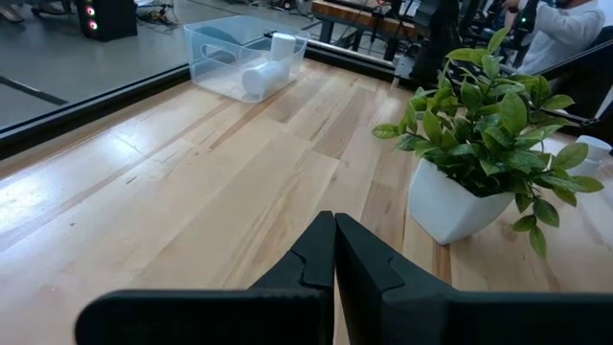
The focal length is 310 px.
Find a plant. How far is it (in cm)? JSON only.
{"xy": [477, 144], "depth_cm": 22.8}
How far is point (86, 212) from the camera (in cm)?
26.1
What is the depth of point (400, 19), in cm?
166.9
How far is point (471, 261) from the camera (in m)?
0.297
